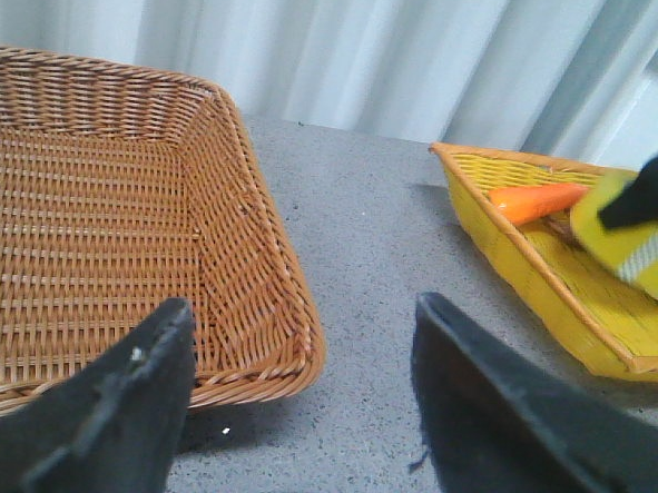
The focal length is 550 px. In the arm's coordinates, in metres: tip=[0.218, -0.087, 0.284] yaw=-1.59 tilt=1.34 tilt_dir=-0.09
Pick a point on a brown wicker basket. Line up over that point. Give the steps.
Brown wicker basket: pixel (107, 195)
Where the gripper would land: below the picture
Error right in the picture ≈ -0.091 m
Error up in the picture ≈ 0.264 m
Picture right, in the arm's axes = (cos(yaw), sin(yaw)) = (cos(-1.59), sin(-1.59)) = (-0.019, -1.000)
Picture up, in the arm's axes = (-sin(yaw), cos(yaw)) = (1.000, -0.019)
Move = error right × picture right + error up × picture up = -0.091 × (-0.019, -1.000) + 0.264 × (1.000, -0.019) = (0.266, 0.086) m
New position = tip + move = (0.218, -0.087) + (0.266, 0.086) = (0.484, -0.001) m
Length of the move = √(0.266² + 0.086²) = 0.280 m
Lined up already (within 0.02 m)? 0.280 ≥ 0.02, so no
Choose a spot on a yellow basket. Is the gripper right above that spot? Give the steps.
Yellow basket: pixel (530, 254)
Where the gripper would land: below the picture
Error right in the picture ≈ 0.225 m
Error up in the picture ≈ 0.249 m
Picture right, in the arm's axes = (cos(yaw), sin(yaw)) = (cos(-1.59), sin(-1.59)) = (-0.019, -1.000)
Picture up, in the arm's axes = (-sin(yaw), cos(yaw)) = (1.000, -0.019)
Move = error right × picture right + error up × picture up = 0.225 × (-0.019, -1.000) + 0.249 × (1.000, -0.019) = (0.245, -0.230) m
New position = tip + move = (0.218, -0.087) + (0.245, -0.230) = (0.463, -0.317) m
Length of the move = √(0.245² + (-0.230)²) = 0.336 m
Lined up (within 0.02 m)? 0.336 ≥ 0.02, so no
